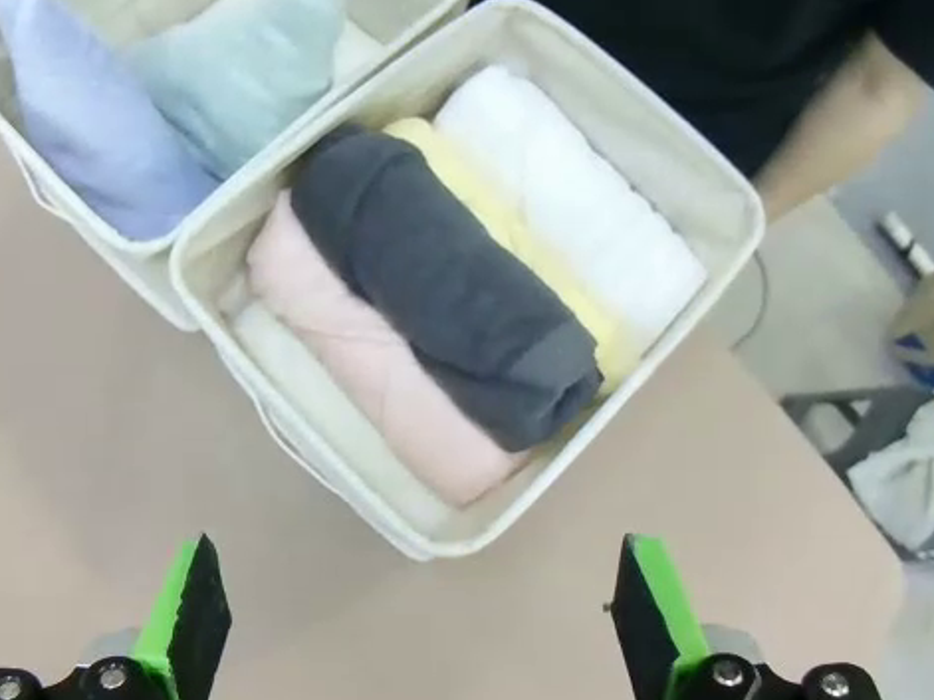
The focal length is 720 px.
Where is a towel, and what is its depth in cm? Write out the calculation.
Location: (490, 332)
Endpoints: (316, 145), (571, 419)
Span in the image = √((571 − 316)² + (419 − 145)²) = 374 px
Physical span ≈ 20.0 cm
Depth = focal length × physical span ÷ span in the image = 720 × 20.0 ÷ 374 = 38.5 cm
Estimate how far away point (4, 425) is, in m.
0.46
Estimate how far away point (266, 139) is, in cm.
42.3
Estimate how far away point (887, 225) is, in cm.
163.8
